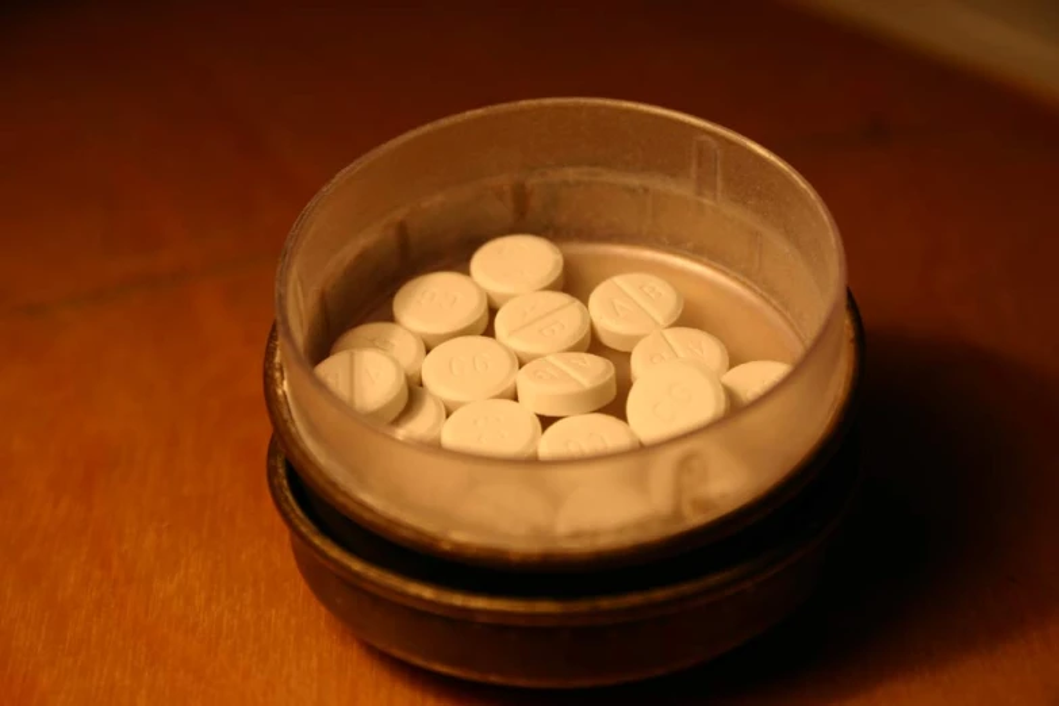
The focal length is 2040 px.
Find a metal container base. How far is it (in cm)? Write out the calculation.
Position in the image: (564, 602)
Opposite edges: (321, 598), (816, 582)
Span in pixels = sqrt((816 - 321)^2 + (598 - 582)^2) = 495 px
Physical span: about 3.8 cm
Depth = focal length * physical span / span in pixels = 2040 * 3.8 / 495 = 15.7 cm
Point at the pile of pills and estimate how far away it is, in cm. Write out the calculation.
Position in the image: (536, 361)
Opposite edges: (317, 365), (787, 369)
Span in pixels = sqrt((787 - 317)^2 + (369 - 365)^2) = 470 px
Physical span: about 4.0 cm
Depth = focal length * physical span / span in pixels = 2040 * 4.0 / 470 = 17.4 cm
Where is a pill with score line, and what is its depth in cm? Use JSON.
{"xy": [567, 384], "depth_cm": 17.0}
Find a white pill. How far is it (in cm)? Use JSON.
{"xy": [492, 429], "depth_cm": 16.6}
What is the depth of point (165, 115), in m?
0.239
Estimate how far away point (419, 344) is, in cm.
17.9
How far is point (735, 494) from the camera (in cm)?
15.4
